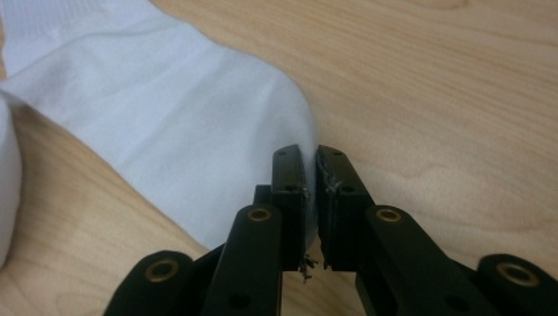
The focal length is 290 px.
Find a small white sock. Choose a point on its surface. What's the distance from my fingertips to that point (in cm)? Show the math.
Where the fingertips would meet: pixel (301, 174), depth: about 11.2 cm
Small white sock: pixel (179, 107), depth: about 13.4 cm
Forward = object depth - fingertip depth = 13.4 - 11.2 = 2.2 cm
Right of the fingertips: about -5.5 cm
Down from the fingertips: about -3.0 cm
Straight-line distance = sqrt(forward^2 + right^2 + down^2) = sqrt(2.2^2 + (-5.5)^2 + (-3.0)^2) = 6.6 cm
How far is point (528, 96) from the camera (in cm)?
14.1
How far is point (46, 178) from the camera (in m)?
0.138
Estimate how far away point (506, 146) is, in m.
0.134
